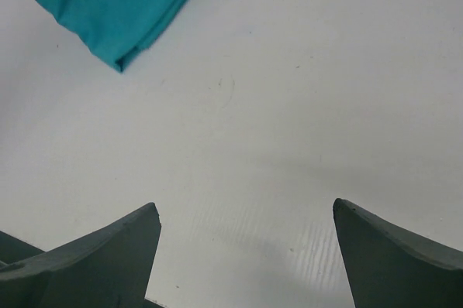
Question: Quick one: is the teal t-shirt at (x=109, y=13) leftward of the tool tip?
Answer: yep

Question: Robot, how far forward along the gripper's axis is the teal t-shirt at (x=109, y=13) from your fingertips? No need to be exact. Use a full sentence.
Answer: The axial distance from the jaws to the teal t-shirt at (x=109, y=13) is 0.31 m.

